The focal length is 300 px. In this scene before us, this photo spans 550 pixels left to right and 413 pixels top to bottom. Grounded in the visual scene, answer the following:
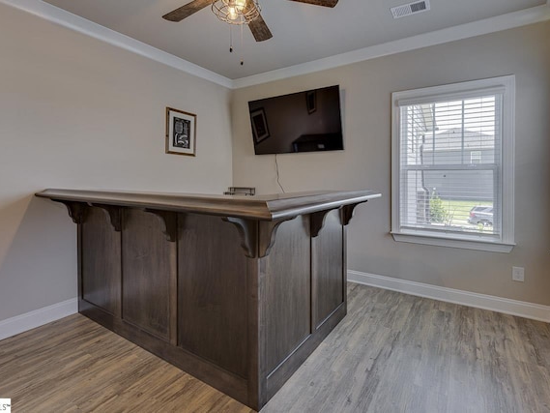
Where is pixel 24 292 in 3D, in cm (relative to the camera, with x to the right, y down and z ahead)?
(-195, 67, 235)

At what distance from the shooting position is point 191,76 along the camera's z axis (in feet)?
11.9

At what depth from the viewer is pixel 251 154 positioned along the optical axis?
412 cm

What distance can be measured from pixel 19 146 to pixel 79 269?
1.08 metres

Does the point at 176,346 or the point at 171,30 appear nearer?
the point at 176,346

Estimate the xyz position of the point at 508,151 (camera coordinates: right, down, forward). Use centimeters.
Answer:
(197, -46, 253)

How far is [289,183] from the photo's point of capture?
12.6 feet

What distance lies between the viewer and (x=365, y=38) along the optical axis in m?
2.95

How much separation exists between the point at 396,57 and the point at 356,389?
296cm

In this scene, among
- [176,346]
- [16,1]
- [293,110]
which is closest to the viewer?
[176,346]

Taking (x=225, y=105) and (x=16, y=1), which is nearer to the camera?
(x=16, y=1)

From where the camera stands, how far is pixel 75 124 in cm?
258

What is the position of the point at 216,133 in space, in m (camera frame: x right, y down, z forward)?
(-0.78, -0.96, 4.01)

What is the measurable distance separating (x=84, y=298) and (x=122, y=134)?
1527mm

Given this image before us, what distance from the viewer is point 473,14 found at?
2507 millimetres

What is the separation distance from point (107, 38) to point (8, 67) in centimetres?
88

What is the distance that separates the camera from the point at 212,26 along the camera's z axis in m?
2.73

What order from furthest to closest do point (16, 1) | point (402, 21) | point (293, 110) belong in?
1. point (293, 110)
2. point (402, 21)
3. point (16, 1)

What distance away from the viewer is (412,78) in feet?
9.75

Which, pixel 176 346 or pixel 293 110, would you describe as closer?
pixel 176 346

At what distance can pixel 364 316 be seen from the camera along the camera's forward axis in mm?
2545

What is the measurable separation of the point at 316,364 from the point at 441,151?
7.30 feet

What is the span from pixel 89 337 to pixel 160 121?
2168 millimetres
